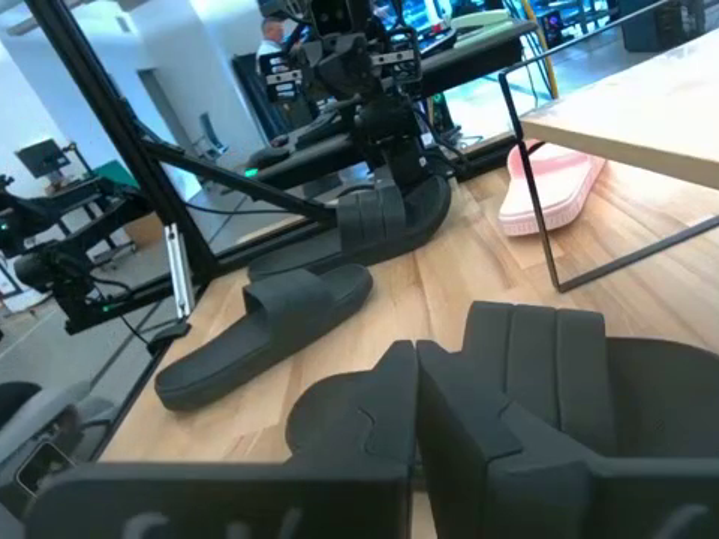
1. Of the two, pixel <619, 261> and pixel <475, 45>, which one is farther back?
pixel <475, 45>
2. Of the two, pixel <183, 210> and pixel <486, 431>, which one is farther back?
pixel <183, 210>
3. Of the two, pixel <656, 418> and pixel <229, 361>, which one is farther back?
pixel <229, 361>
4. Please tell me the depth of pixel <33, 113> as seen from the camera. (Unit: mm)
4515 mm
5. Straight-line distance, pixel <475, 45> to pixel <229, 361> (mm)?
795 mm
6. how far pixel <656, 418> from pixel <619, 261>
(Unit: mm)
209 mm
7. Find the real distance, not the image one, between pixel <33, 113> and pixel <486, 431>. (Unit: mm)
5564 mm
